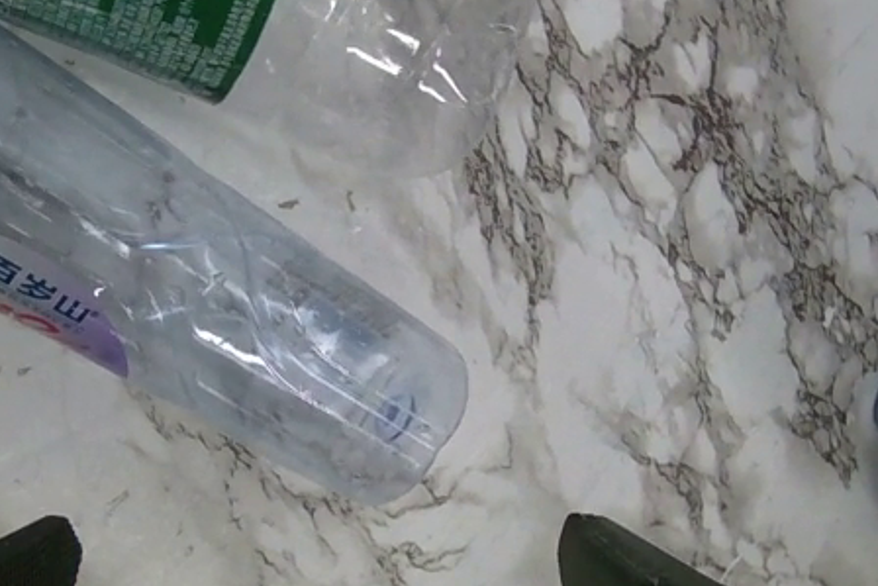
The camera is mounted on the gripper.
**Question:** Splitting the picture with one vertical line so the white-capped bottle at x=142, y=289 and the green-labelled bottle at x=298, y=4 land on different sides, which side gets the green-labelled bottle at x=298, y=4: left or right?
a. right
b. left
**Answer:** a.

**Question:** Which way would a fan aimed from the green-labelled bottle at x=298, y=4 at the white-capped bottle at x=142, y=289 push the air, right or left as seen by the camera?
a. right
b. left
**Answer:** b.

